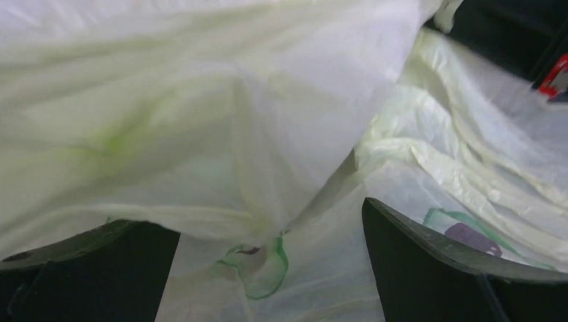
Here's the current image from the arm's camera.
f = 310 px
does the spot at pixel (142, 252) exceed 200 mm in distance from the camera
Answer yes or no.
no
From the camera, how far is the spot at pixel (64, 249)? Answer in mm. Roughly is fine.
82
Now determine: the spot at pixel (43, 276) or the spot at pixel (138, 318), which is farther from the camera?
spot at pixel (138, 318)
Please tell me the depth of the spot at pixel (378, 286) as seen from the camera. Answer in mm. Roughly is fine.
122
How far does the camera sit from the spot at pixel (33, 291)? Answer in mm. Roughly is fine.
61
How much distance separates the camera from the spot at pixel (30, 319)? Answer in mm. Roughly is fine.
61
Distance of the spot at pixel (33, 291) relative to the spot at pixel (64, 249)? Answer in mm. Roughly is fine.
23
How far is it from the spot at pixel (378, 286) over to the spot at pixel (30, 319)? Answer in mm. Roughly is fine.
109
